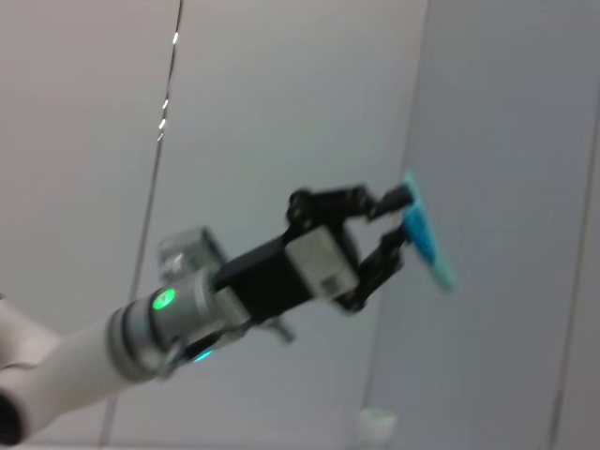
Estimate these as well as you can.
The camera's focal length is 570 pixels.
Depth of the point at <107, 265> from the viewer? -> 0.801 m.
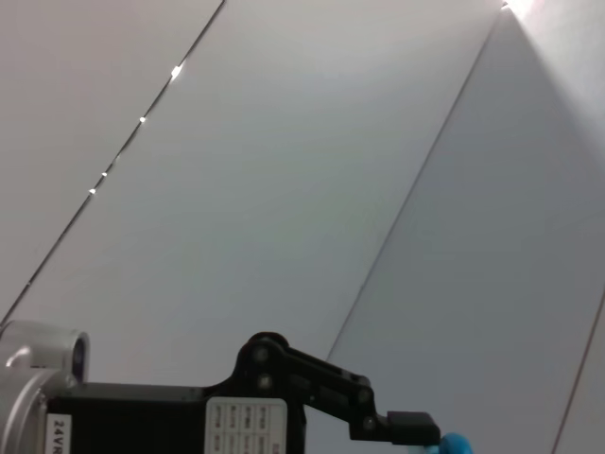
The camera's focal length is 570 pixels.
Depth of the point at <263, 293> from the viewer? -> 0.801 m.
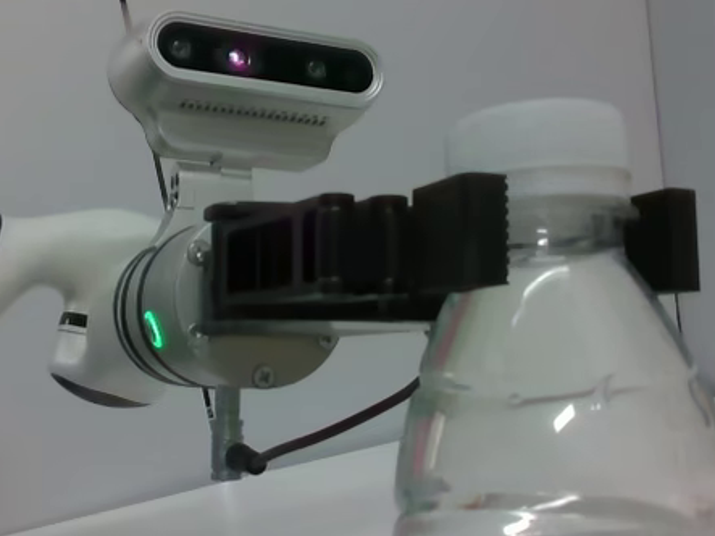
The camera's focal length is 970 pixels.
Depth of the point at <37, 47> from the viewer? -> 0.696 m.
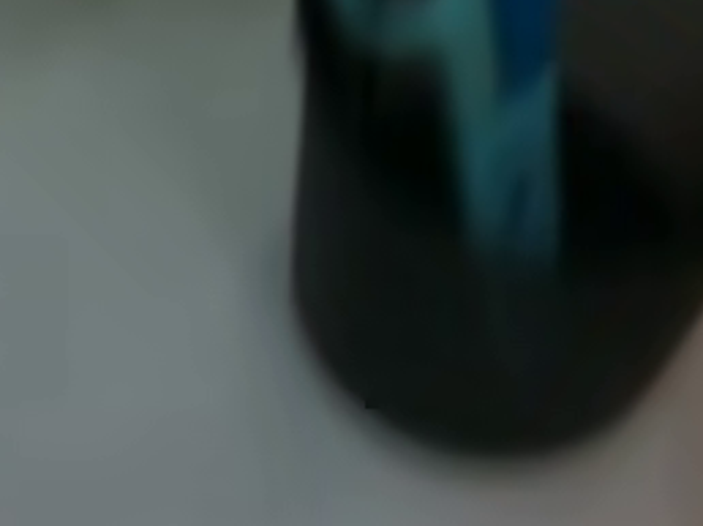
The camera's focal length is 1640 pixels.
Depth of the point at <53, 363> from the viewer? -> 0.324 m.
